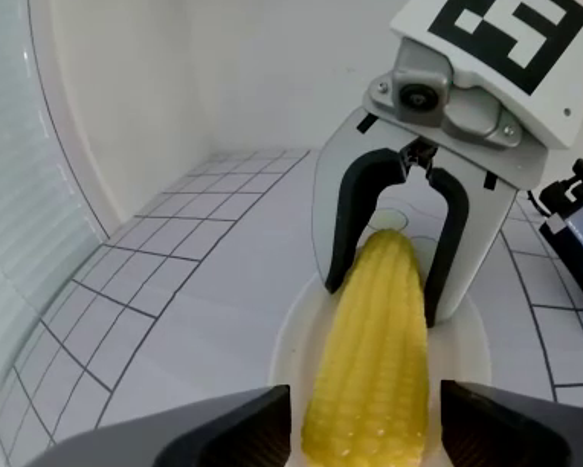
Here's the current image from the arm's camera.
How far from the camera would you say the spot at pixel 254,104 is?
~45.5 cm.
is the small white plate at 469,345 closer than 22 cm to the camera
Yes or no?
Yes.
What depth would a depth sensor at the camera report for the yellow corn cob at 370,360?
~7.1 cm.
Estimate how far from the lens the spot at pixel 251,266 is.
~21.1 cm.
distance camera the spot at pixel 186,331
~16.8 cm.
